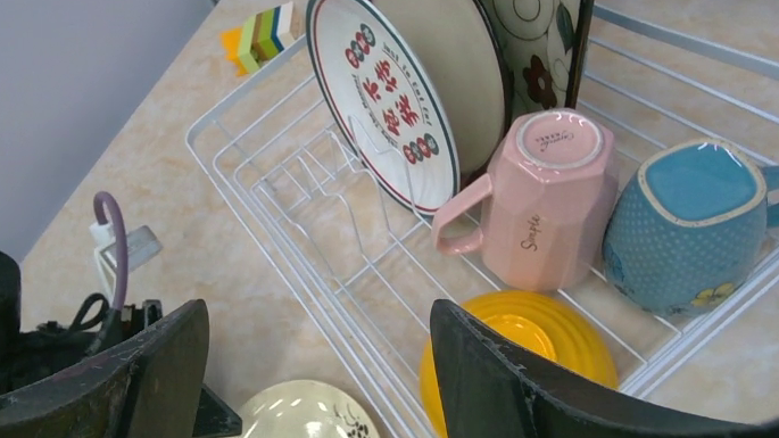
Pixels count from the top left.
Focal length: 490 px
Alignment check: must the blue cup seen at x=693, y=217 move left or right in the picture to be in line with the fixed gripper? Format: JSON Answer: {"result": "left"}
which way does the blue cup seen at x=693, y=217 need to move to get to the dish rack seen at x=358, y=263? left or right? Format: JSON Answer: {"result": "left"}
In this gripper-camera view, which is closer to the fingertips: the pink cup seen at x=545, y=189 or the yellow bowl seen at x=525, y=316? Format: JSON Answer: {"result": "pink cup"}
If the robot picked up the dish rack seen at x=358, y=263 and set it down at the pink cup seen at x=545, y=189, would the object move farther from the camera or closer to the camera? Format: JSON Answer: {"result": "closer"}
